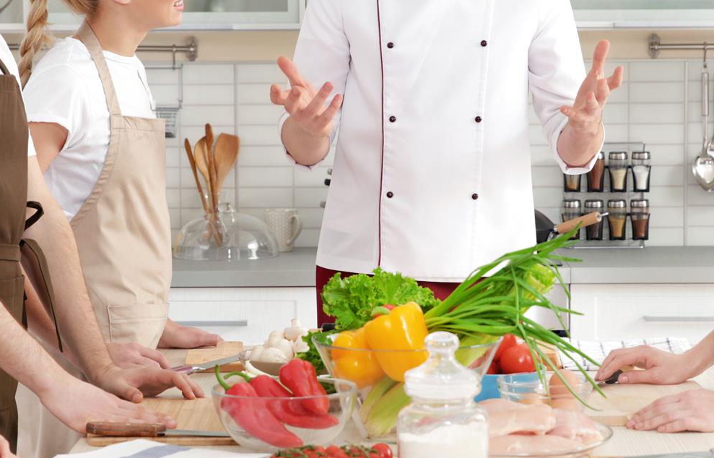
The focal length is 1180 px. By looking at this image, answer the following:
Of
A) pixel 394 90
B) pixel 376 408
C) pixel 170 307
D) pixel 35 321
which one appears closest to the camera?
pixel 376 408

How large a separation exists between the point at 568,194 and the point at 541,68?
4.79 ft

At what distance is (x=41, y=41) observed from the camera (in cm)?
255

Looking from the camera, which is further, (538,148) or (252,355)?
(538,148)

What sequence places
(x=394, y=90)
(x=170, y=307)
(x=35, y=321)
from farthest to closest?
(x=170, y=307) > (x=394, y=90) > (x=35, y=321)

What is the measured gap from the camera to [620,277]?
341 cm

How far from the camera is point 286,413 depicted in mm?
1342

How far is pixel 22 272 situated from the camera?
189 cm

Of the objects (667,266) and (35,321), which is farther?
(667,266)

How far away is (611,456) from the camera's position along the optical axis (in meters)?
1.33

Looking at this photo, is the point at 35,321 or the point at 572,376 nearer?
the point at 572,376

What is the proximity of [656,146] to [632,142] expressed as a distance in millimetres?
82

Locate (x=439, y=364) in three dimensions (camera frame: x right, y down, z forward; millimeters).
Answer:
(85, 139, 1212)

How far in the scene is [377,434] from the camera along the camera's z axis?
141 cm

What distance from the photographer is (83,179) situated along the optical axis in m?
2.26

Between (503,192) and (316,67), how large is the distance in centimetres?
48

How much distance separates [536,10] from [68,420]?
1388 millimetres

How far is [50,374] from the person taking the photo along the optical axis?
5.19 feet

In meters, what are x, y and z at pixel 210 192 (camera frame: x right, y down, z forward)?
(-0.46, -0.12, 3.72)

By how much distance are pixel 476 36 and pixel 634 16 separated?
1221mm

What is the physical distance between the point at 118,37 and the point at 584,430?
4.46 feet

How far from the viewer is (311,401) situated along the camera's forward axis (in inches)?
52.4

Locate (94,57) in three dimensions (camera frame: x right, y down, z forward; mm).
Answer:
(-506, -332, 2279)
